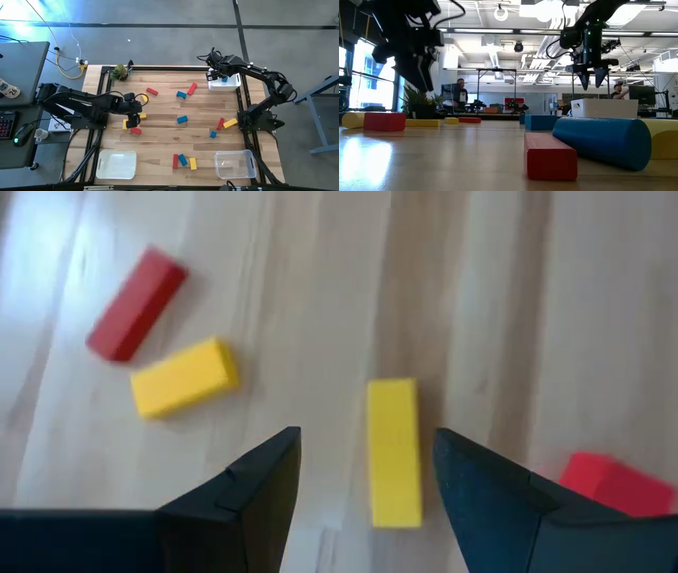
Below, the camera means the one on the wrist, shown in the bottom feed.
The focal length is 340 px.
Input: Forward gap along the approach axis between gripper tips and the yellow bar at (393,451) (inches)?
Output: 2.0 inches.
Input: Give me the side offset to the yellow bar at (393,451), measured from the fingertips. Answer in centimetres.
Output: Right: 1.5 centimetres.
